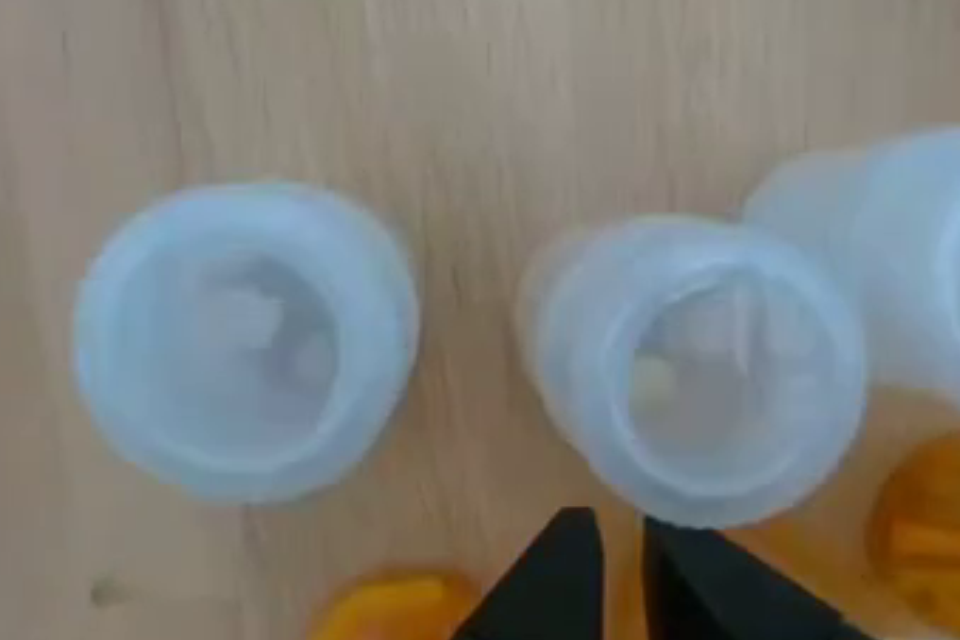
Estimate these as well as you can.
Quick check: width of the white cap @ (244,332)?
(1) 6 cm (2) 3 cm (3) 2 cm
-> 2
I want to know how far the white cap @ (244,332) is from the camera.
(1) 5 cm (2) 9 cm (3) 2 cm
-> 2
